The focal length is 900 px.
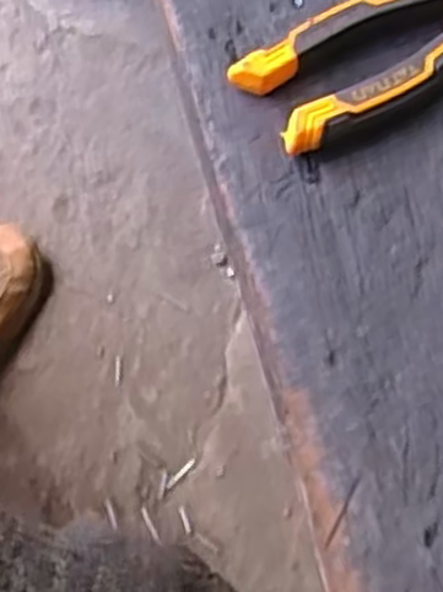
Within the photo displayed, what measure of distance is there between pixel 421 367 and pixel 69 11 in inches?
24.88

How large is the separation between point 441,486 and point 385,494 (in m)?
0.022

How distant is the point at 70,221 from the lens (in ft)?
2.684

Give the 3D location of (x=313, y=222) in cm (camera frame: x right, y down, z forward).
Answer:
(3.9, -3.1, 38.0)

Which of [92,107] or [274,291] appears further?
[92,107]

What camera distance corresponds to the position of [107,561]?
0.300m

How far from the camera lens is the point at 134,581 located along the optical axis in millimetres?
302

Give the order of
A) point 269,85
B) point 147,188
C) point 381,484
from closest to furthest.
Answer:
point 381,484, point 269,85, point 147,188

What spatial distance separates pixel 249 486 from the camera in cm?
74.9

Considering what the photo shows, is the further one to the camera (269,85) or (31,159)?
(31,159)

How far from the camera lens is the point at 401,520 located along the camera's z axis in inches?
13.69

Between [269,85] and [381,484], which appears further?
[269,85]

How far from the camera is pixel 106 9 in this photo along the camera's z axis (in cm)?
86.3

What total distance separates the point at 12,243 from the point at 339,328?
0.455 m

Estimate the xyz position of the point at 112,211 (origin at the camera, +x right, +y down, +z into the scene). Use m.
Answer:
(-0.100, -0.077, 0.818)

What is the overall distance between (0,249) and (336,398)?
1.529 ft

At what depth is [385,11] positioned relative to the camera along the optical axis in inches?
15.33

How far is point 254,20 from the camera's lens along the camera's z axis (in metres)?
0.408

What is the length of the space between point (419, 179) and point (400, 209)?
0.016 metres

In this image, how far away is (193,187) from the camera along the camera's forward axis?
0.821 metres

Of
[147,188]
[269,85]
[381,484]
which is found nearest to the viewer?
[381,484]

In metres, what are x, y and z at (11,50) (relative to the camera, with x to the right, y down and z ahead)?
(-0.205, -0.238, 0.851)

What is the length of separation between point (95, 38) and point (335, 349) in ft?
1.923
